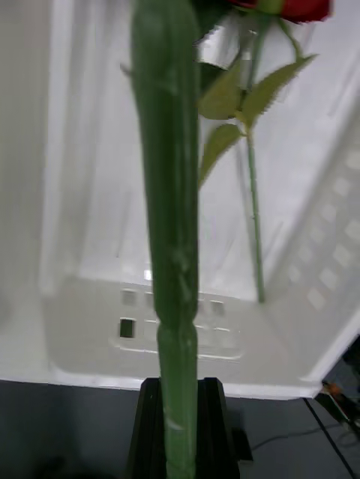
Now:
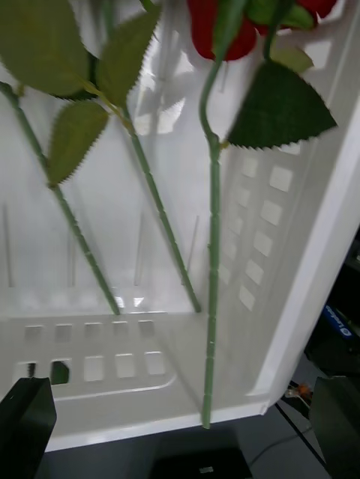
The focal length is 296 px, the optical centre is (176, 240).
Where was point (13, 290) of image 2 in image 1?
[119, 259]
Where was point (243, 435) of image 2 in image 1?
[251, 420]
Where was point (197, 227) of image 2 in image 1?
[279, 230]
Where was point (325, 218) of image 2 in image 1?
out of view
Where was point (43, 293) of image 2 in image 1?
[141, 264]
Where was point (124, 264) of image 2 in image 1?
[211, 252]
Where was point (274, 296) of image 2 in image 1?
[345, 302]
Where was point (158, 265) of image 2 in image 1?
[238, 257]
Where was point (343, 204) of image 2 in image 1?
out of view
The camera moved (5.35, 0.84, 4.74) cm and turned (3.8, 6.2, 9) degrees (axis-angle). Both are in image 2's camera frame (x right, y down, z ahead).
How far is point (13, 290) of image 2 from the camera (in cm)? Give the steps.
Same point in image 1: (119, 259)
Lens distortion: small
Corrected for the turn = (119, 259) rotated by (-3.8, -6.2, -9) degrees = (90, 291)
Shift in x = 90 - 13 = 77 px
Pixels from centre = 90 - 176 = -86 px
Depth = (focal length · move right - pixels from centre · move ahead) / shift = (296 · 5.35 - (-86) · 4.74) / 77 = (1583.6 - (-407.64)) / 77 = 1991.24 / 77 = 25.9 cm
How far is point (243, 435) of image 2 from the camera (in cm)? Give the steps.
Same point in image 1: (251, 420)
Lens distortion: small
Corrected for the turn = (251, 420) rotated by (-3.8, -6.2, -9) degrees = (249, 431)
Shift in x = 249 - 243 = 6 px, too small to triangulate
Depth by eye ≈ 168.5 cm
